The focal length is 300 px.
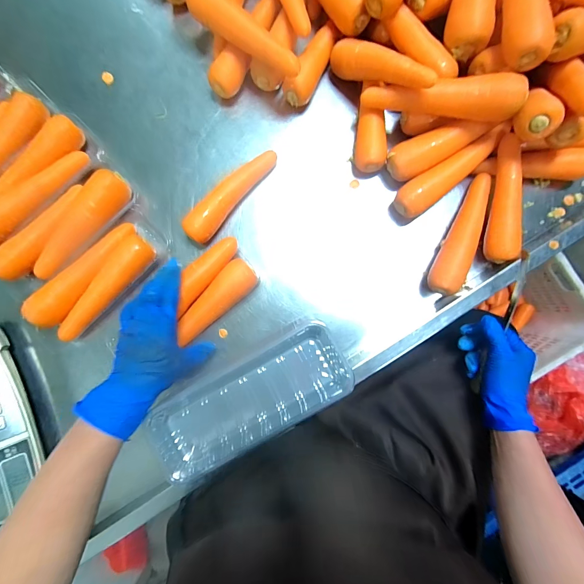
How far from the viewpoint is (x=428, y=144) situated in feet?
1.333

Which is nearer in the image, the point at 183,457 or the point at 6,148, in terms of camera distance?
the point at 183,457

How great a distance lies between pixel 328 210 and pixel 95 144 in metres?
0.375

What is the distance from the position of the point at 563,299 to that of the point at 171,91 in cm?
126.9

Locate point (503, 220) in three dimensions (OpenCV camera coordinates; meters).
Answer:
(0.296, -0.100, 0.417)

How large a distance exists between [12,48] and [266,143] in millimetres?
417

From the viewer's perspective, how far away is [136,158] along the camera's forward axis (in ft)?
1.557

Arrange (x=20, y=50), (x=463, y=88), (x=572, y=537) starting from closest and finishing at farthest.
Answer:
(x=572, y=537), (x=463, y=88), (x=20, y=50)

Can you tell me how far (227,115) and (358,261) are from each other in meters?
0.309

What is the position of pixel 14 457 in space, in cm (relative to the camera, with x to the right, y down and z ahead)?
(-37.8, 22.6, 40.8)

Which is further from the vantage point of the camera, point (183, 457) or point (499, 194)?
point (499, 194)

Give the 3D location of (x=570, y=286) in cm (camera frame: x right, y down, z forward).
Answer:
(88.6, -1.5, 94.5)

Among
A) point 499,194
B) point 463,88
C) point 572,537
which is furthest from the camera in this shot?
point 499,194

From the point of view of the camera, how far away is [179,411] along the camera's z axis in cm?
35.8

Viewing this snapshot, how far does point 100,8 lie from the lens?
47.4 centimetres

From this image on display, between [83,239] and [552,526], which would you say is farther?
[83,239]

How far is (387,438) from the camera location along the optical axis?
42.8cm

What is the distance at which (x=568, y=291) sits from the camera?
0.965 m

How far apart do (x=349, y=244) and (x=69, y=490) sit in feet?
1.490

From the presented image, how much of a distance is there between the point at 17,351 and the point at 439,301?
64.5 cm

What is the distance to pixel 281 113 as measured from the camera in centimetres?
46.8

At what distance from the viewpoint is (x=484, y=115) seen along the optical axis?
1.219 ft

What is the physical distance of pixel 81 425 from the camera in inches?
12.08
